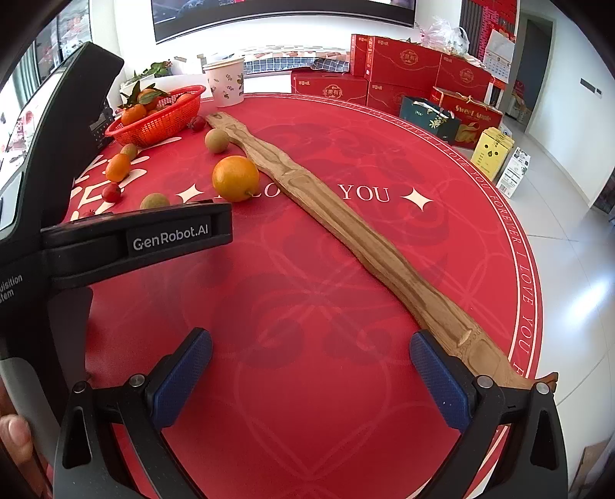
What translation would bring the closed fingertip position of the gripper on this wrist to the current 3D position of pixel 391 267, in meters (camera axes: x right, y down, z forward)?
(0.045, -0.034, 0.001)

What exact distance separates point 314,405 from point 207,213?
10.2 centimetres

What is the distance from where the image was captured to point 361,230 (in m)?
0.14

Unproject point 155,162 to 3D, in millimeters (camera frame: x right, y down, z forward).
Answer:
(-185, -121, 223)

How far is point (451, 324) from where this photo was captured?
0.11 meters

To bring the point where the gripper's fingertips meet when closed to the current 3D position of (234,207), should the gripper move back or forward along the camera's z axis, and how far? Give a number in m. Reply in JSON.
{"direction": "forward", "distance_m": 0.040}

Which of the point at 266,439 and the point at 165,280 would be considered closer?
the point at 266,439

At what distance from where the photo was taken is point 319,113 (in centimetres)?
28.2

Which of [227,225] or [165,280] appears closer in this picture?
[227,225]

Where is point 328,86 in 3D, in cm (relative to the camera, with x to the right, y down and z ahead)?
(9.8, -95.6, 102.9)

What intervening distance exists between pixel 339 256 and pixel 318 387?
7.7 centimetres

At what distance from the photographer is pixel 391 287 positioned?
0.13 metres

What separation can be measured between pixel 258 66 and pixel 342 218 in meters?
1.51

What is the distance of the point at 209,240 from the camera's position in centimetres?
10.5

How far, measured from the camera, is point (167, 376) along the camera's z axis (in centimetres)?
6.7

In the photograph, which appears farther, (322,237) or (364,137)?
(364,137)

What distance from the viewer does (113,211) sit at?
0.17 metres

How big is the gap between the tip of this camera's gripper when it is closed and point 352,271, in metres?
0.04

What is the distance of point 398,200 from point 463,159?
155 millimetres

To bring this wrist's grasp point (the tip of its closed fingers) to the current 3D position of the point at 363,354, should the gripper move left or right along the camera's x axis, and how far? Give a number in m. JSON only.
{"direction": "right", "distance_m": 0.025}

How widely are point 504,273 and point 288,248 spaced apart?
162 millimetres

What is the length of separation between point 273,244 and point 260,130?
182 millimetres

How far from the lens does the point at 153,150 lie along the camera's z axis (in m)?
0.24

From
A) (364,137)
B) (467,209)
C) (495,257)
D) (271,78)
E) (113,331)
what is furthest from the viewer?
(271,78)

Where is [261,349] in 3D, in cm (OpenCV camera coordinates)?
(-2.4, 4.3, 11.1)

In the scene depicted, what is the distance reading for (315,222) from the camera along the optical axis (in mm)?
160

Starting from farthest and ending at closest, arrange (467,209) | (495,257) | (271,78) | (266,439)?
(271,78) > (467,209) > (495,257) > (266,439)
